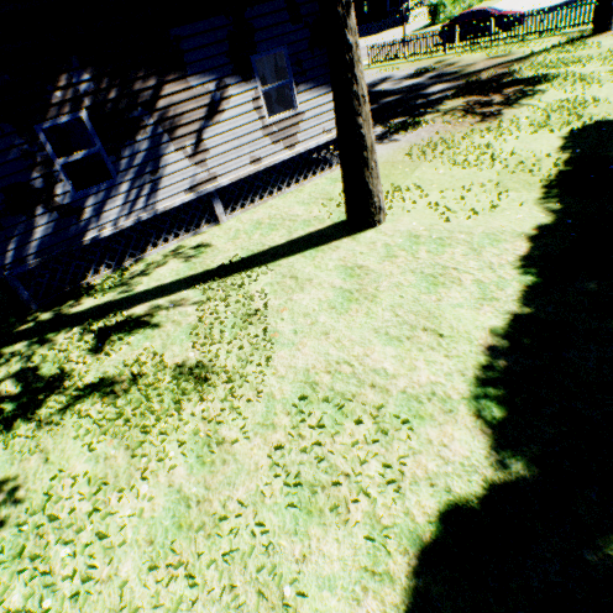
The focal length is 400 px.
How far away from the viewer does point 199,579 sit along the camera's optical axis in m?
3.86

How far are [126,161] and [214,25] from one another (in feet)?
11.8

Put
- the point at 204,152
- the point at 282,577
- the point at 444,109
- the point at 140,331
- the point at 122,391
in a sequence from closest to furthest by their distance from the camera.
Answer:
the point at 282,577 → the point at 122,391 → the point at 140,331 → the point at 204,152 → the point at 444,109

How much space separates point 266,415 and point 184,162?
683cm

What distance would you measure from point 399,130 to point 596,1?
1540 centimetres

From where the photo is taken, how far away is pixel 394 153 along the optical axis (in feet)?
38.8

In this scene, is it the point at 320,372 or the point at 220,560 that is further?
the point at 320,372

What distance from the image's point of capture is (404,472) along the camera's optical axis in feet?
14.0

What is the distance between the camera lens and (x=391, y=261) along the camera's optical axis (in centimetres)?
735

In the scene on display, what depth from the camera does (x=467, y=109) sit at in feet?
44.0

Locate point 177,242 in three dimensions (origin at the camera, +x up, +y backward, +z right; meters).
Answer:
(1.69, -10.09, -3.40)

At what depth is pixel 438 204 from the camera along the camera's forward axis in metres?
8.59

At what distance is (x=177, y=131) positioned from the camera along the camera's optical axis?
29.1 feet

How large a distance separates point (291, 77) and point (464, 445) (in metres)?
9.32

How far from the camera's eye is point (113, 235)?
9182 mm

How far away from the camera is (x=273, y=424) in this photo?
505 centimetres

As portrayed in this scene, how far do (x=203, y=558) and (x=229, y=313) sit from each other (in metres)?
3.88

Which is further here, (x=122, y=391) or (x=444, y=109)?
(x=444, y=109)

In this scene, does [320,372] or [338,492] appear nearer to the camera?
[338,492]

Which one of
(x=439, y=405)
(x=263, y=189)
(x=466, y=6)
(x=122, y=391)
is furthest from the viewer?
(x=466, y=6)

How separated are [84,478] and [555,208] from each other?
29.1ft

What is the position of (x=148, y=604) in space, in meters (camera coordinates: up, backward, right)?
(-2.75, -3.77, -1.47)

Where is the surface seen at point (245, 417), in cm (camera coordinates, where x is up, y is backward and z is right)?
(-141, -517, -80)
